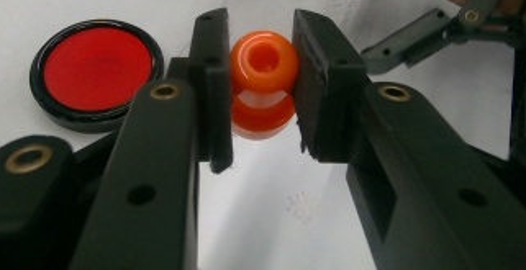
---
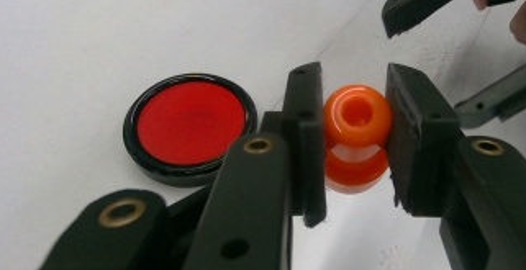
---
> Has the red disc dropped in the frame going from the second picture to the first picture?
No
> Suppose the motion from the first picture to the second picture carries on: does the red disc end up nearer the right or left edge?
Right
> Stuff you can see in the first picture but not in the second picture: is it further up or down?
Down
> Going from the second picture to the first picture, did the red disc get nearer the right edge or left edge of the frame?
Left edge
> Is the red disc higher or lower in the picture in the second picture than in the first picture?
Lower
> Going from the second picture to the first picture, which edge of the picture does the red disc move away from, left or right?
Right
